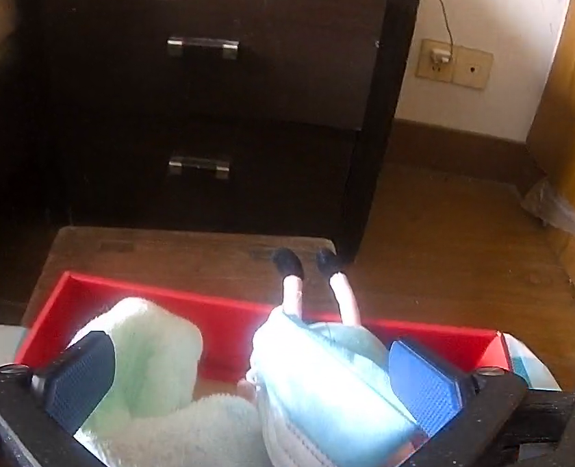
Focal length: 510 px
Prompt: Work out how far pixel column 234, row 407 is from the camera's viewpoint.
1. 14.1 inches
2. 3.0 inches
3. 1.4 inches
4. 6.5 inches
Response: 4

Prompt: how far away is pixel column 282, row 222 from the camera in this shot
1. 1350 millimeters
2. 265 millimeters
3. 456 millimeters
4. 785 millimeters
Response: 4

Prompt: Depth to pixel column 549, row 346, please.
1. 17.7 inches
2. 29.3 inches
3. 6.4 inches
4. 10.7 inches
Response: 2

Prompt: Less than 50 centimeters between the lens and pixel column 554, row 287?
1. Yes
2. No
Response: 2

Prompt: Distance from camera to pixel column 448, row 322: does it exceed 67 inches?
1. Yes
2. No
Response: 2

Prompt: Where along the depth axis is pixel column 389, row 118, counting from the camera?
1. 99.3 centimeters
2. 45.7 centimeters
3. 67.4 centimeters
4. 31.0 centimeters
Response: 3

